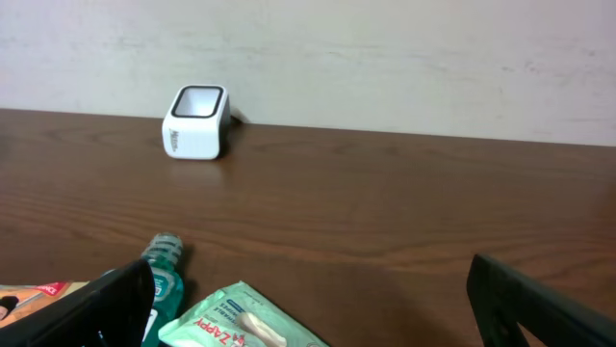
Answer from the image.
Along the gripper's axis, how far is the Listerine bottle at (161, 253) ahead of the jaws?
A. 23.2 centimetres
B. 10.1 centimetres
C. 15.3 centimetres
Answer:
C.
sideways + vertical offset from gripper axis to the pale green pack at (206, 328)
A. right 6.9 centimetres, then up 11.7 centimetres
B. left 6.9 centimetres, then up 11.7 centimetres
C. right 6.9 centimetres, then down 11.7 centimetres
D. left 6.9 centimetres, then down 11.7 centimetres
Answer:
D.
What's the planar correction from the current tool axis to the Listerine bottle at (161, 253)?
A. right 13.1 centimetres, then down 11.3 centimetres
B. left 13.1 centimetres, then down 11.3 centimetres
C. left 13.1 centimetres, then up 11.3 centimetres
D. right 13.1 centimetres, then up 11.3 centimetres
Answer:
B.
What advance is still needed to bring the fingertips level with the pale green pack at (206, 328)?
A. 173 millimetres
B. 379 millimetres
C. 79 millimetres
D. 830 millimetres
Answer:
C.
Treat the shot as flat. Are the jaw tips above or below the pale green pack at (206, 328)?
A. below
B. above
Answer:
B.
